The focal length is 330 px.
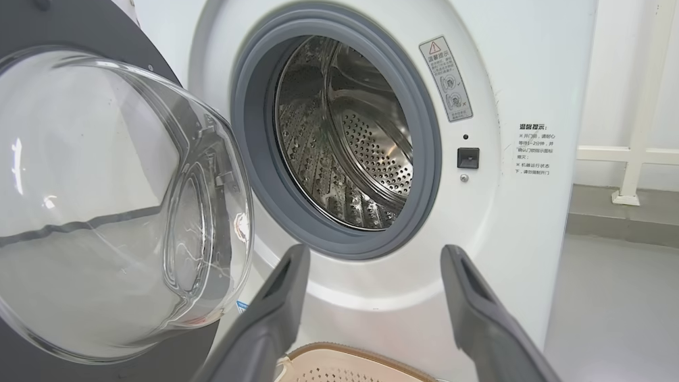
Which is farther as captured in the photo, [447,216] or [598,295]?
[598,295]

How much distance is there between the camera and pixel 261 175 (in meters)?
0.58

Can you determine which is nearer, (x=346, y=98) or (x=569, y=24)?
(x=569, y=24)

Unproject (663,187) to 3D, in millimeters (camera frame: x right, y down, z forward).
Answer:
(1122, -18, 1049)

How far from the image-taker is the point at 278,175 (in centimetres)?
61.6

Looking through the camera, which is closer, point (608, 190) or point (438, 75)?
point (438, 75)

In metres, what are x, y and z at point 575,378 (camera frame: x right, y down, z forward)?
(0.457, 0.361, 0.565)

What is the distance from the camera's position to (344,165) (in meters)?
0.89

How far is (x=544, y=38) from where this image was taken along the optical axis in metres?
0.27

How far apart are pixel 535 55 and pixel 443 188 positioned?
16.1 cm

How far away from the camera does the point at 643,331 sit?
0.64 metres

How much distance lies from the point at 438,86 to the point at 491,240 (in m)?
0.17

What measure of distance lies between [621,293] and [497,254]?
0.69 meters

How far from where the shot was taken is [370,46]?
1.224 ft

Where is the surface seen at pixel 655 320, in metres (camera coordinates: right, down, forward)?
(0.717, 0.291, 0.656)

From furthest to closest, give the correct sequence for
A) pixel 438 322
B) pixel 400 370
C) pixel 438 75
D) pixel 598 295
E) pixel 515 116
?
1. pixel 598 295
2. pixel 400 370
3. pixel 438 322
4. pixel 438 75
5. pixel 515 116

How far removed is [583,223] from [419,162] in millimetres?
938

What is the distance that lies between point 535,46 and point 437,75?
9.5 cm

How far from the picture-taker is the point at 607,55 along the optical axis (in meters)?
1.01

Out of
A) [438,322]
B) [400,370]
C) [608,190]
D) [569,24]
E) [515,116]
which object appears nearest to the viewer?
[569,24]

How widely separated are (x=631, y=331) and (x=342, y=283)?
26.22 inches

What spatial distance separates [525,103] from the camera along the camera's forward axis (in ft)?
0.95

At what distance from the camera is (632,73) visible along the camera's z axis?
986 mm
